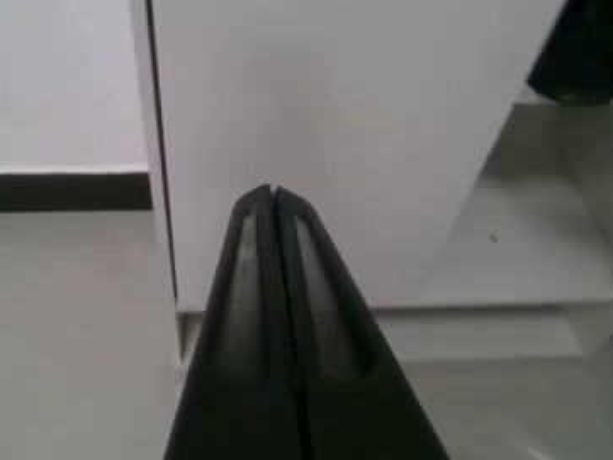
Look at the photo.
The spot at 393,100 is at a depth of 41.5 centimeters.
The spot at 272,16 is at a depth of 34.9 centimeters.
The spot at 121,287 is at a depth of 74.6 centimeters.
The spot at 406,252 is at a depth of 55.4 centimeters.
The spot at 489,129 is at a depth of 45.1 centimeters.
The spot at 46,102 is at a depth of 68.0 centimeters.
